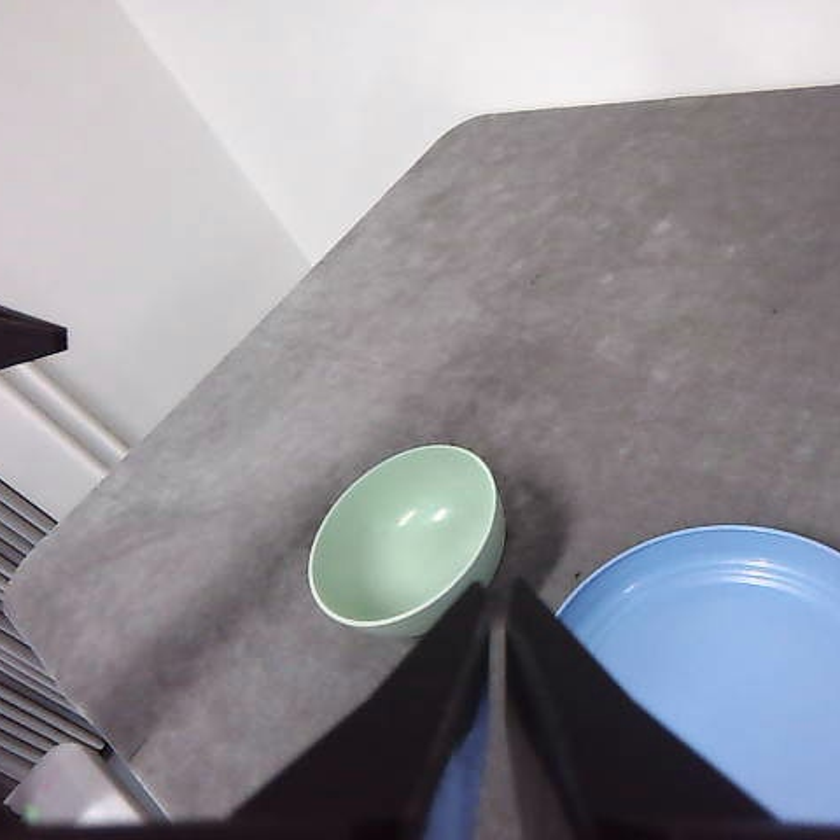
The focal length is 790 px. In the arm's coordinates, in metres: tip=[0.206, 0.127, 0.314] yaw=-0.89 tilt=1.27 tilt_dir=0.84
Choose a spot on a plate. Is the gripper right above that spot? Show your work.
Plate: pixel (758, 685)
Going straight down, the gripper lands: below the picture
Error right in the picture ~ 0.004 m
Error up in the picture ~ 0.141 m
Picture right, in the arm's axes = (cos(yaw), sin(yaw)) = (cos(-0.89), sin(-0.89)) = (0.629, -0.777)
Picture up, in the arm's axes = (-sin(yaw), cos(yaw)) = (0.777, 0.629)
Move = error right * picture right + error up * picture up = 0.004 * (0.629, -0.777) + 0.141 * (0.777, 0.629) = (0.112, 0.086) m
New position = tip + move = (0.206, 0.127) + (0.112, 0.086) = (0.318, 0.213) m
Length of the move = sqrt(0.112**2 + 0.086**2) = 0.141 m
Lined up (within 0.02 m)? 0.141 >= 0.02, so no
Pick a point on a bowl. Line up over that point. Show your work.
Bowl: pixel (406, 560)
Going straight down, the gripper lands: below the picture
Error right in the picture ~ -0.200 m
Error up in the picture ~ 0.276 m
Picture right, in the arm's axes = (cos(yaw), sin(yaw)) = (cos(-0.89), sin(-0.89)) = (0.629, -0.777)
Picture up, in the arm's axes = (-sin(yaw), cos(yaw)) = (0.777, 0.629)
Move = error right * picture right + error up * picture up = -0.200 * (0.629, -0.777) + 0.276 * (0.777, 0.629) = (0.089, 0.329) m
New position = tip + move = (0.206, 0.127) + (0.089, 0.329) = (0.295, 0.456) m
Length of the move = sqrt(0.089**2 + 0.329**2) = 0.341 m
Lined up to begin with (within 0.02 m)? 0.341 >= 0.02, so no
